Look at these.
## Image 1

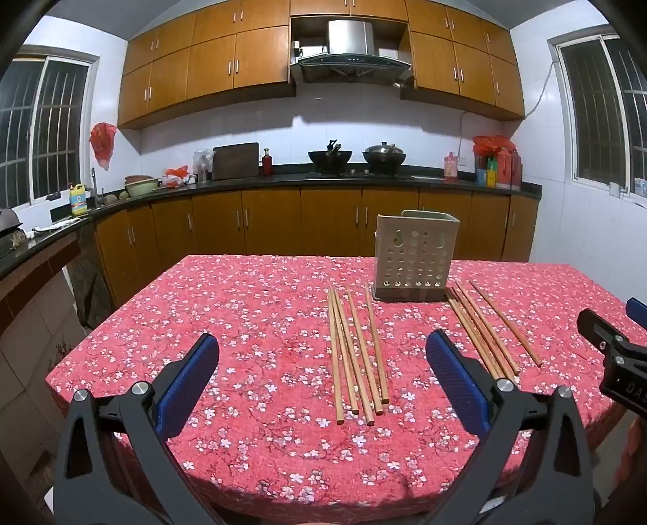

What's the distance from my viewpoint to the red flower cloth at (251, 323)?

0.35 metres

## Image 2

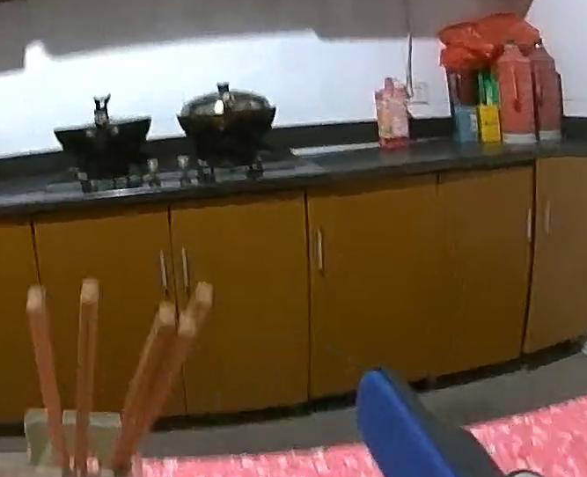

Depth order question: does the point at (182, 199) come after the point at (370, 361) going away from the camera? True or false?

false

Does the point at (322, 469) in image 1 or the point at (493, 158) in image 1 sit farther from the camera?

the point at (493, 158) in image 1

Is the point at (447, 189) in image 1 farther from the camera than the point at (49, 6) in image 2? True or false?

false

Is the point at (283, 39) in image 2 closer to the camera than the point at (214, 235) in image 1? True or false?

false

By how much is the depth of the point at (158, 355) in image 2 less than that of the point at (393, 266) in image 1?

0.16 metres

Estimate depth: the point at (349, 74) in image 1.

1.48 metres

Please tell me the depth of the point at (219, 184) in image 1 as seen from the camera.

1.56 metres

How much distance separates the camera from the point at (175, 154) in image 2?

1.94 metres

